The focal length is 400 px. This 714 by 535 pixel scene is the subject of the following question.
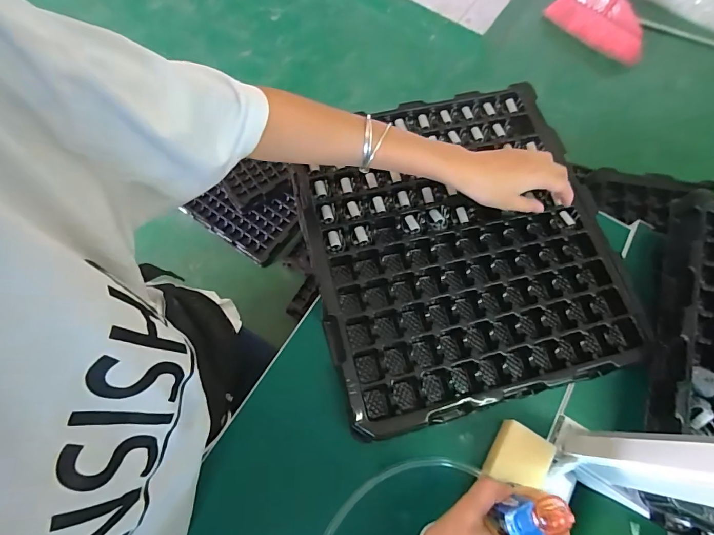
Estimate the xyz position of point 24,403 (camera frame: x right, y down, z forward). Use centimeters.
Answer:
(-16.6, 6.8, 19.8)

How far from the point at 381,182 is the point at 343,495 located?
0.363 metres

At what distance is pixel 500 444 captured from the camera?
0.403 metres

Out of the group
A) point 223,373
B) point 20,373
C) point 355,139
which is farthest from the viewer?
point 223,373

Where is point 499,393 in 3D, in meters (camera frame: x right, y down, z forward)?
(0.147, 0.131, 0.409)

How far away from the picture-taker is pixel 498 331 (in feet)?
1.513

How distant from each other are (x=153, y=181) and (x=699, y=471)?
44.0cm

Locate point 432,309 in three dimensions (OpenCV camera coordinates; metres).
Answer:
(0.090, 0.049, 0.469)

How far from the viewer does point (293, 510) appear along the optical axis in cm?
39.4

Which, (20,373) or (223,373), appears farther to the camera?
(223,373)

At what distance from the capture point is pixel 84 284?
22.8 cm

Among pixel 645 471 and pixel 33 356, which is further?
pixel 645 471

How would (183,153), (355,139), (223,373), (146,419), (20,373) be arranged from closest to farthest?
(20,373) → (146,419) → (183,153) → (355,139) → (223,373)

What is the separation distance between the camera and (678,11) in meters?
1.776

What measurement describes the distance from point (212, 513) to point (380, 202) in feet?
1.252

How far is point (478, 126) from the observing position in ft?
1.797

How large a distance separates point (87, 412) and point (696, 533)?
0.530 meters

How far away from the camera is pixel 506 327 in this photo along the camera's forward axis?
46.7cm

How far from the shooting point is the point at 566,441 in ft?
1.360

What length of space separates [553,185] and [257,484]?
17.70 inches

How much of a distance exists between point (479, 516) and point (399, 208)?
0.331m

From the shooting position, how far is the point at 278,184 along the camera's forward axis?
1339mm

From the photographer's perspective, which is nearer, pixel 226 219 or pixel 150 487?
pixel 150 487
